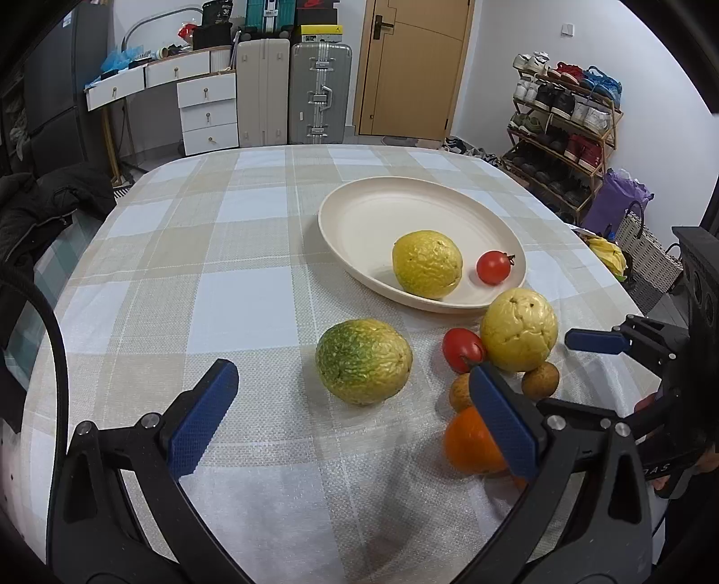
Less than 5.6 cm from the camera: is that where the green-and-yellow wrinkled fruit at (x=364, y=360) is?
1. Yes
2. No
2
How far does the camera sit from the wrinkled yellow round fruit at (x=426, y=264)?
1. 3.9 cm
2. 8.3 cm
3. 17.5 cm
3
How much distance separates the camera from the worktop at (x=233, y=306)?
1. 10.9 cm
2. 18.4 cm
2
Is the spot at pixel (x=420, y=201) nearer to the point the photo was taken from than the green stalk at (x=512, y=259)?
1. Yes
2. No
2
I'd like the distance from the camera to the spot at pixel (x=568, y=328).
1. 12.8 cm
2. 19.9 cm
2
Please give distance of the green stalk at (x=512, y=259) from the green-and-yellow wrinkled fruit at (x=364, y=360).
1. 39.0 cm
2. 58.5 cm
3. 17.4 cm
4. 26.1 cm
3
